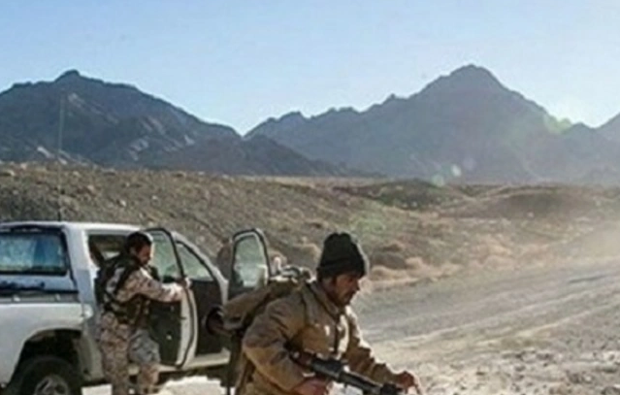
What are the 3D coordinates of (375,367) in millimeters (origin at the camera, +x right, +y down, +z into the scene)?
(321, 838, 5562)

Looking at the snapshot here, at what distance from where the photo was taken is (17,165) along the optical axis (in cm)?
4720

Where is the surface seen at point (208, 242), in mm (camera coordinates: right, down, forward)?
(-3488, 1539, 39124)

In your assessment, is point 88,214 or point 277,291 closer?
point 277,291

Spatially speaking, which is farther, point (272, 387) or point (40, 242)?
point (40, 242)

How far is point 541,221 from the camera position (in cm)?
7148

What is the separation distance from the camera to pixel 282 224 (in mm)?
44081

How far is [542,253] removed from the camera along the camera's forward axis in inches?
1883

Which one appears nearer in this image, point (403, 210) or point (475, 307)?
point (475, 307)

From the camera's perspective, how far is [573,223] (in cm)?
7303

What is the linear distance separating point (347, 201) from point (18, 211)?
90.5 ft

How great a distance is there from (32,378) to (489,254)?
3683cm

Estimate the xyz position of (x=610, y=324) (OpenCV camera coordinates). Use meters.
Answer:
(5.22, 2.21, 19.38)

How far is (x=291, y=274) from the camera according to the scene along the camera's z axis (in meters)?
5.39

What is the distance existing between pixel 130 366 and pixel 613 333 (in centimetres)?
1057

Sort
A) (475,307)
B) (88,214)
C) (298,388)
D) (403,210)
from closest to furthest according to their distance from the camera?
(298,388) < (475,307) < (88,214) < (403,210)

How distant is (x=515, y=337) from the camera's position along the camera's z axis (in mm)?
17904

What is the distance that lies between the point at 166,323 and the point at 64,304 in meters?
0.99

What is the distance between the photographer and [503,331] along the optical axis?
18.8 meters

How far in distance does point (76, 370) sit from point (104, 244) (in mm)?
1543

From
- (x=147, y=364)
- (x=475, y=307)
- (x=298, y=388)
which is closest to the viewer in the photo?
(x=298, y=388)

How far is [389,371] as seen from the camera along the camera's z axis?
5480 mm

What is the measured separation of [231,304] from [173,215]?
1418 inches
